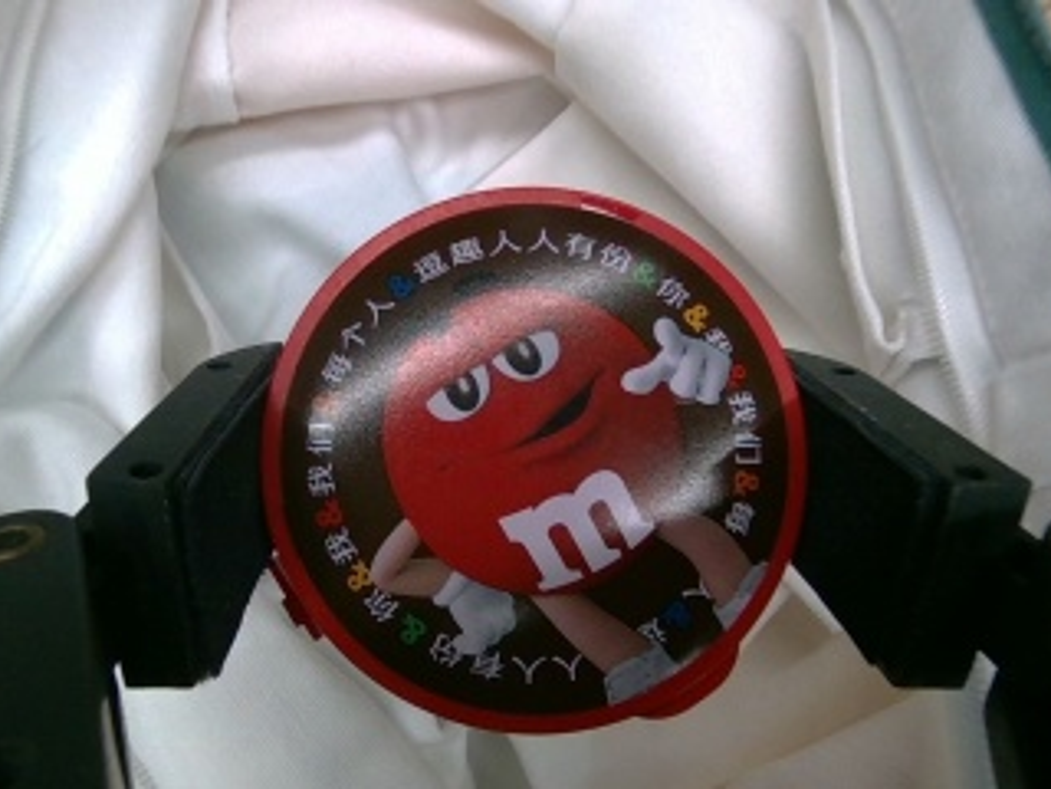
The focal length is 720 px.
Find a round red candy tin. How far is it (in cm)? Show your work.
Pixel: (536, 429)
Edges: (533, 189), (533, 731)
Size in pixels = 731 - 189 = 542 px
Real size: about 6.0 cm
Distance = focal length * real size / size in pixels = 720 * 6.0 / 542 = 8.0 cm
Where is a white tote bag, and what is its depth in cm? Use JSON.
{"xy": [110, 172], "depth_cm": 16.4}
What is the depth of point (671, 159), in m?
0.182
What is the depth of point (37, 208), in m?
0.159
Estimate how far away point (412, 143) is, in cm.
21.5
